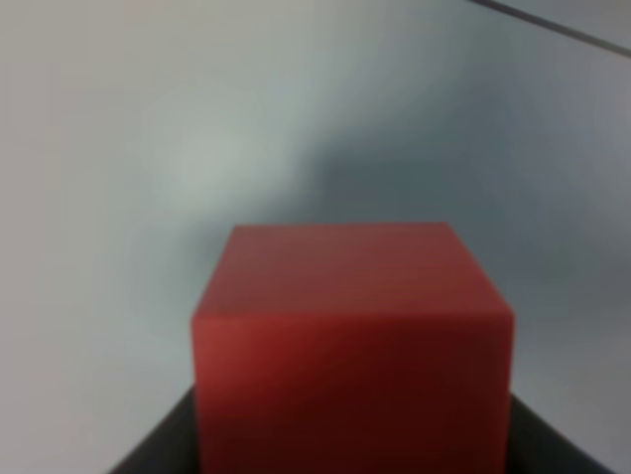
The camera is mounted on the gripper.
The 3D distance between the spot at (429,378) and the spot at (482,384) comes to 0.8 cm.
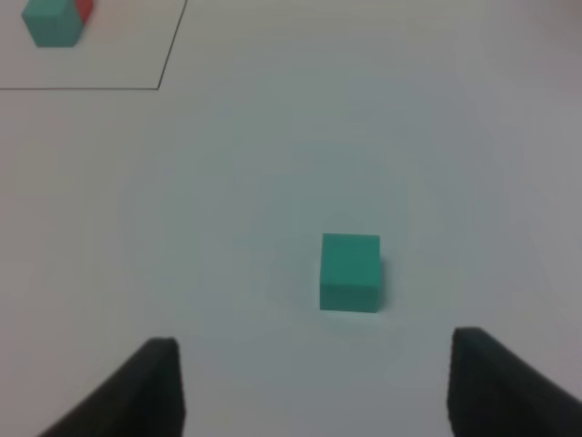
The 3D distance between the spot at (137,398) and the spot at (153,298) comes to 32.0 cm.
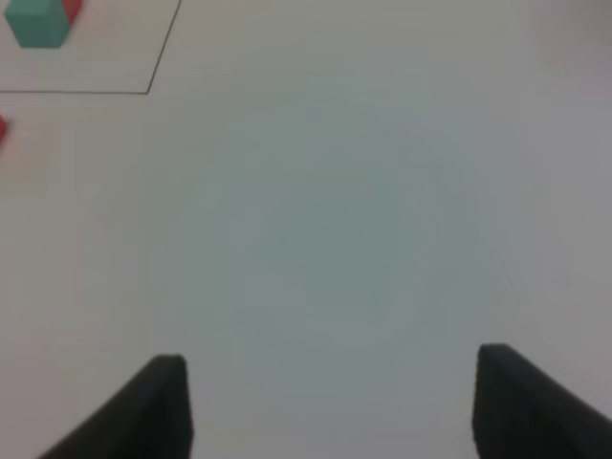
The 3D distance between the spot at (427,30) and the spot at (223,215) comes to 30.2 cm.
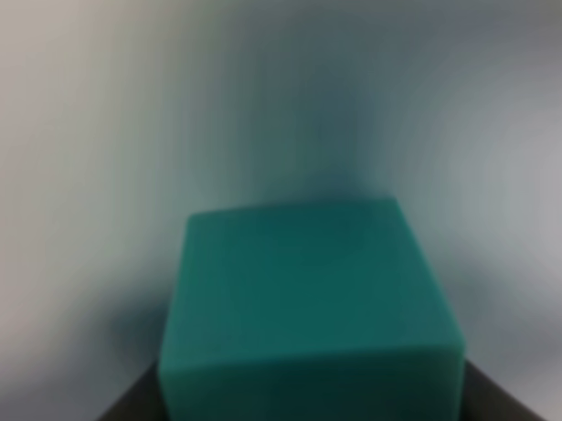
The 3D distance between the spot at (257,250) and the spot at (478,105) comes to 5.5 cm.
